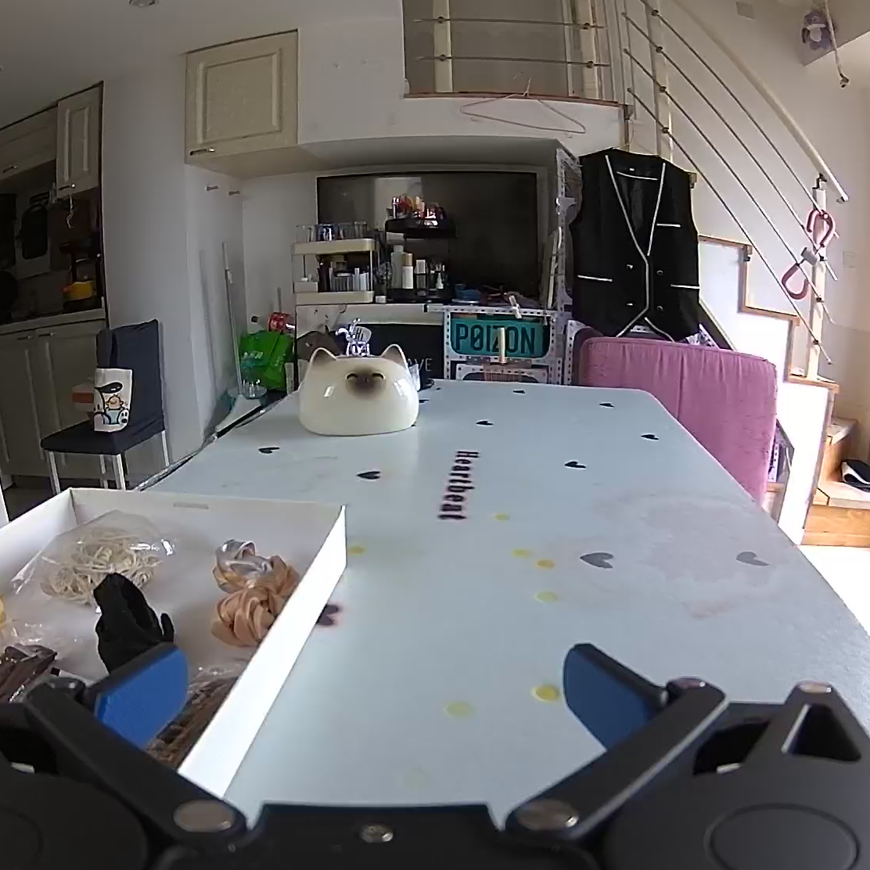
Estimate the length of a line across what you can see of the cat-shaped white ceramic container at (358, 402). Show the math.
Physical size ≈ 17.1 cm
Edge pixels: (298, 394), (417, 389)
Size in the image = √((417 − 298)² + (394 − 389)²) = 119 px
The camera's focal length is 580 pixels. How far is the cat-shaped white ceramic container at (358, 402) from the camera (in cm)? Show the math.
Distance = focal length × physical size ÷ size in the image = 580 × 17.1 ÷ 119 = 83.3 cm
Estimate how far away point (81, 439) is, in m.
2.00
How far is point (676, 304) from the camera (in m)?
1.75
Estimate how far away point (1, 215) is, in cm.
250.8
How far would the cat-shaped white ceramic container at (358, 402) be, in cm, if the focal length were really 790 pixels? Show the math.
Distance = focal length × physical size ÷ size in the image = 790 × 17.1 ÷ 119 = 113.5 cm
